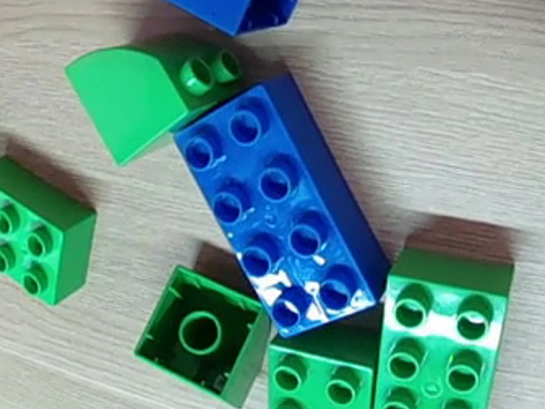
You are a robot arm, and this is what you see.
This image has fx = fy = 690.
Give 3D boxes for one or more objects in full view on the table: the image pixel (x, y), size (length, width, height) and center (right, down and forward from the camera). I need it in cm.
1. green toy brick: [135, 96], [3.4, 3.0, 3.2], [-2.9, -3.4, 18.3] cm
2. blue toy brick: [261, 163], [6.2, 3.3, 2.4], [0.5, 0.0, 18.5] cm

